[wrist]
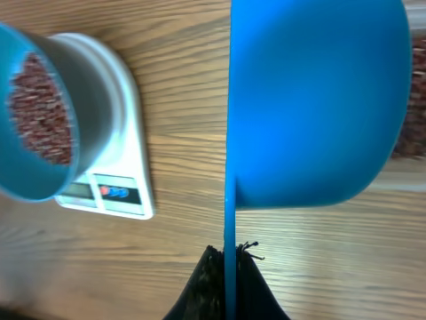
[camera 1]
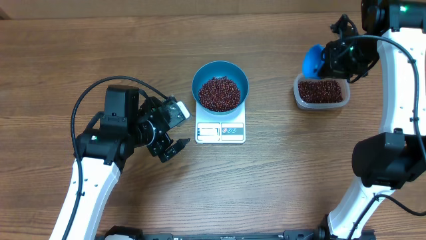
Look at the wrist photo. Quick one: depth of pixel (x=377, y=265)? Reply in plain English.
Pixel (x=377, y=265) sits about 29.0 centimetres away.
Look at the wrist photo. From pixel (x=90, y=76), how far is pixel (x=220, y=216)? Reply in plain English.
Around 20.4 centimetres, point to point.
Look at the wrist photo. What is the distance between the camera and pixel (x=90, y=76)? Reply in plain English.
That's 28.5 centimetres.
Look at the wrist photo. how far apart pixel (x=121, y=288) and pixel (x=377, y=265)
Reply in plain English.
That's roughly 36.5 centimetres.
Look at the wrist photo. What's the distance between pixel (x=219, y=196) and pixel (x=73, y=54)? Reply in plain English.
Estimated: 20.9 centimetres.
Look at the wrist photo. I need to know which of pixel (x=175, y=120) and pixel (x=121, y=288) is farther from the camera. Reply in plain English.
I'd go with pixel (x=121, y=288).
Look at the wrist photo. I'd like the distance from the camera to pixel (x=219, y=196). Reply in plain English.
That's 33.9 centimetres.
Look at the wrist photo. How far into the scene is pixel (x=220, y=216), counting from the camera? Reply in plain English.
Approximately 34.6 centimetres.
